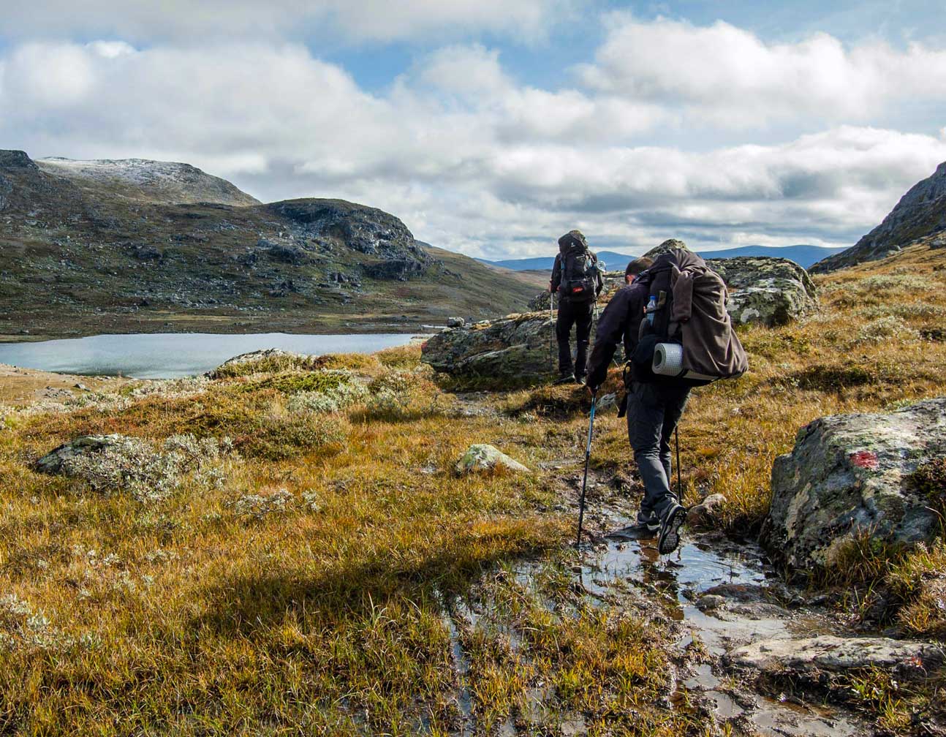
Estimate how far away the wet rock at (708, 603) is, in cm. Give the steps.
Endpoints: (695, 603), (725, 600)
Physical size ≈ 27.8 cm
Apparent size = √((725 - 695)² + (603 - 600)²) = 30 px
Focal length ≈ 520 px
Distance from the camera = focal length × physical size / apparent size = 520 × 27.8 / 30 = 481.9 cm
